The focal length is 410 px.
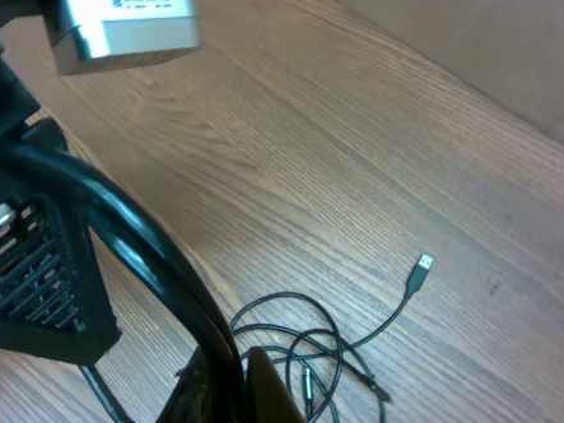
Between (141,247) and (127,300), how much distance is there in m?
0.386

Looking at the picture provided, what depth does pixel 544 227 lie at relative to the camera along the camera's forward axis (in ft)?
1.526

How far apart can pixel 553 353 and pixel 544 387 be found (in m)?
0.034

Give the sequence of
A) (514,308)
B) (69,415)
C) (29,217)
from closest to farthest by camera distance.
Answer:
(29,217) → (69,415) → (514,308)

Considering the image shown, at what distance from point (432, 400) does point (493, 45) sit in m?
0.376

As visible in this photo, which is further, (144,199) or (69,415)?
(144,199)

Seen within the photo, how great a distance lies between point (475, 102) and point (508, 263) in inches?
7.72

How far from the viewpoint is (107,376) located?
40.5 cm

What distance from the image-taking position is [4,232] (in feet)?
0.335

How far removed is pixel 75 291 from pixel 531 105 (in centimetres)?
52.4

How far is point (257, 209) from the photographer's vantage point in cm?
46.8

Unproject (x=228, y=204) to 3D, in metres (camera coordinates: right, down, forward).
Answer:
(-0.062, -0.008, 0.470)

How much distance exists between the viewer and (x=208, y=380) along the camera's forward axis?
0.238ft

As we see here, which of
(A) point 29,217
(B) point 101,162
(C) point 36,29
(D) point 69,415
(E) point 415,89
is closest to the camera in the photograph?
(A) point 29,217

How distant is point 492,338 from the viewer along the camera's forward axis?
16.73 inches

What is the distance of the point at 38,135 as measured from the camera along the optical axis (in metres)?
0.100

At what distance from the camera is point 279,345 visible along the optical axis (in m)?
0.418

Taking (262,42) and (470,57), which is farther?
(262,42)

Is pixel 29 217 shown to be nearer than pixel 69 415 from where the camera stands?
Yes

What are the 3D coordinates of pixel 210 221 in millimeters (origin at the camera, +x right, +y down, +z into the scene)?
(-81, 11, 463)

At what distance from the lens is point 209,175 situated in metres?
0.482

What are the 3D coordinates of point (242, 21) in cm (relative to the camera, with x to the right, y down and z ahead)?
(-5.5, -26.0, 56.1)

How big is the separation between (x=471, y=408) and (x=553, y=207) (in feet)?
0.761
